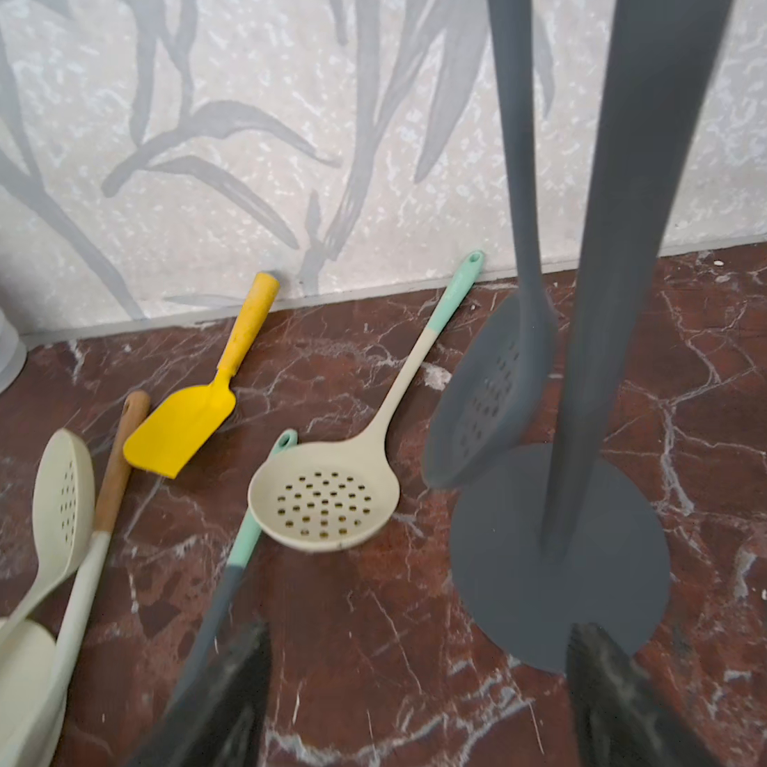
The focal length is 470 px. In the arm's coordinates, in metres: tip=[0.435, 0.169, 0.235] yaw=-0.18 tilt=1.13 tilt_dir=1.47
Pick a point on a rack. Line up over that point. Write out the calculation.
Rack: at (601, 317)
Spot straight below the gripper: (484, 722)
Offset right in the image ≈ 0.053 m
Offset up in the image ≈ 0.078 m
Image right, in the arm's axes = (cos(yaw), sin(yaw)) = (cos(-0.18), sin(-0.18)) = (0.984, -0.179)
Image up, in the arm's axes = (-sin(yaw), cos(yaw)) = (0.179, 0.984)
Move = offset right × image right + offset up × image up = 0.053 × (0.984, -0.179) + 0.078 × (0.179, 0.984) = (0.066, 0.067) m
Target = tip + move = (0.435, 0.169) + (0.066, 0.067) = (0.501, 0.236) m
Length of the move = √(0.066² + 0.067²) = 0.094 m
Lined up before moving (within 0.02 m)? 0.094 ≥ 0.02, so no
